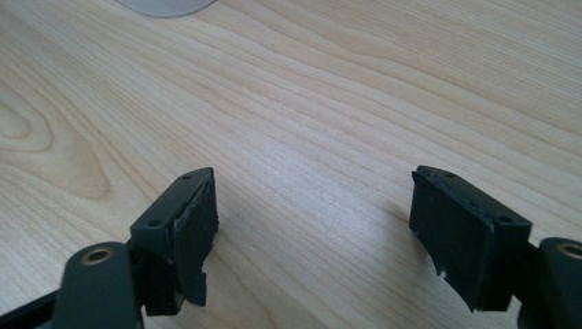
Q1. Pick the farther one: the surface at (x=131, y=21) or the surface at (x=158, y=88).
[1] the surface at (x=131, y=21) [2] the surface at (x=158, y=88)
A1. 1

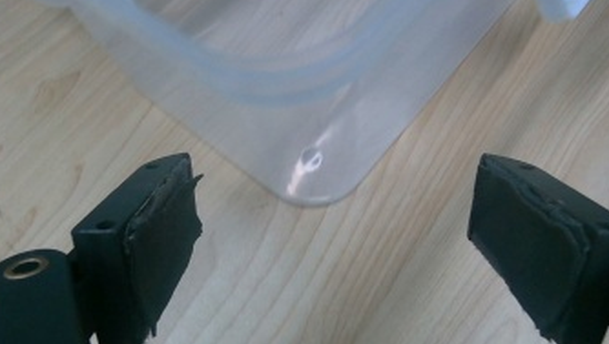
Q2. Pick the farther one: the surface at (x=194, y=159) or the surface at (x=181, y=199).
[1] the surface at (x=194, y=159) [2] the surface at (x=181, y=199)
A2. 1

